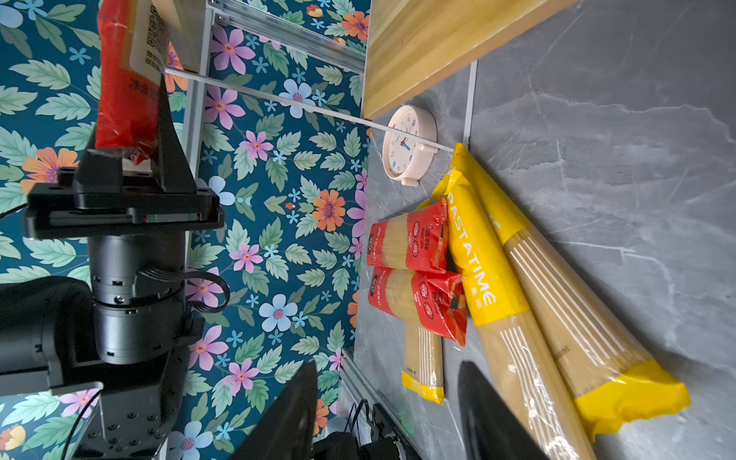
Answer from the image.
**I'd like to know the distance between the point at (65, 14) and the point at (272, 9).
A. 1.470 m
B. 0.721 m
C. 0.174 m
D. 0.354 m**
D. 0.354 m

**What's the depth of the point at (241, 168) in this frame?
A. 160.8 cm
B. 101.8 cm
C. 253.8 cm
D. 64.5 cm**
D. 64.5 cm

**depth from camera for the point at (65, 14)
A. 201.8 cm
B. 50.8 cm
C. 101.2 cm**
B. 50.8 cm

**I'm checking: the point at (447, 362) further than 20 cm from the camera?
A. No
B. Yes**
B. Yes

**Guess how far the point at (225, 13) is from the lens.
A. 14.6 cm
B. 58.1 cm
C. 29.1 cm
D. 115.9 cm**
B. 58.1 cm

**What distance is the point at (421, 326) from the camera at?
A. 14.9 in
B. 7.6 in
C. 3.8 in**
A. 14.9 in

